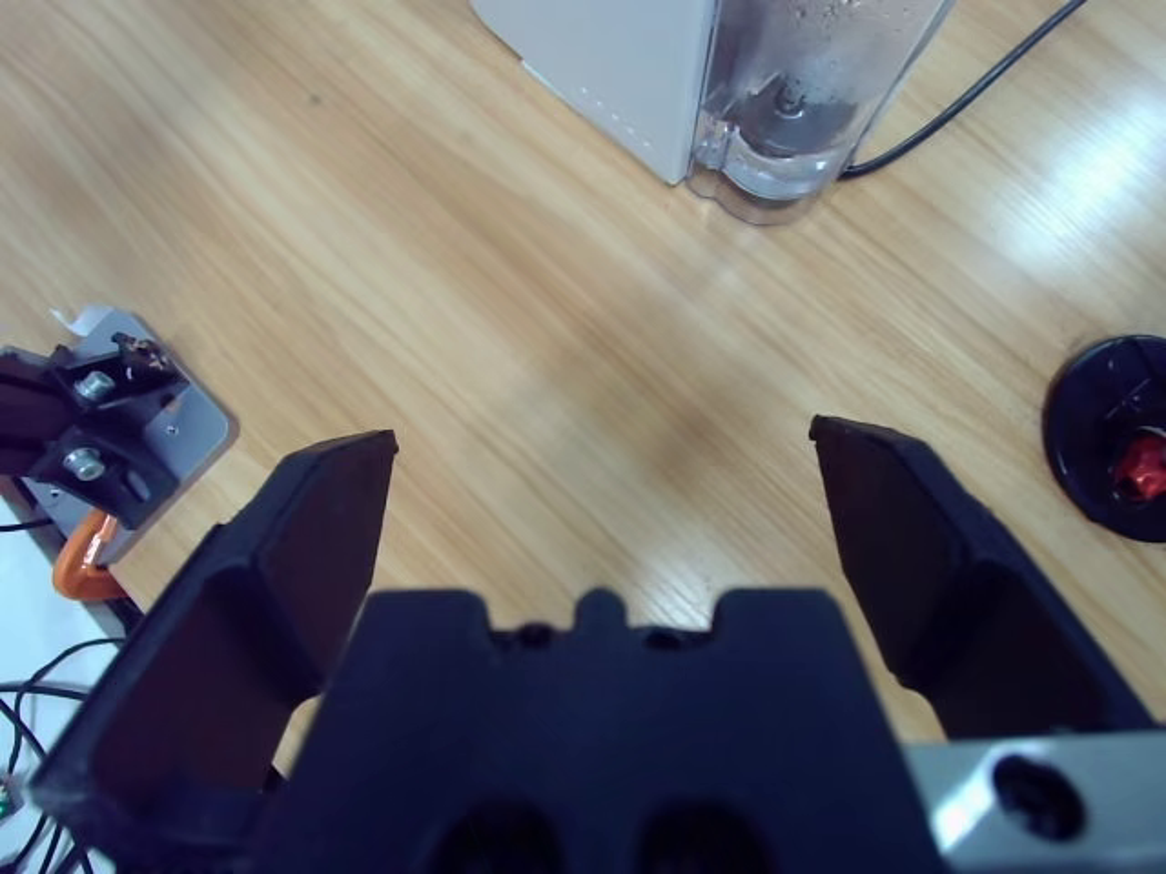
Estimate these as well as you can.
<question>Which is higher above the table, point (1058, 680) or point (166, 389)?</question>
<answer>Point (1058, 680).</answer>
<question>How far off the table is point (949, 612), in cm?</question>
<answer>21.3 centimetres.</answer>
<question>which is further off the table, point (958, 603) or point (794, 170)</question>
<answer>Point (958, 603).</answer>
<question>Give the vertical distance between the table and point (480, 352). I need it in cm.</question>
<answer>0.0 centimetres.</answer>
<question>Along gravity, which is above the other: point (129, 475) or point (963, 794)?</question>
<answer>Point (963, 794).</answer>
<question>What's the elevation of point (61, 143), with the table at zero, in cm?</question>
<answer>0.0 centimetres.</answer>
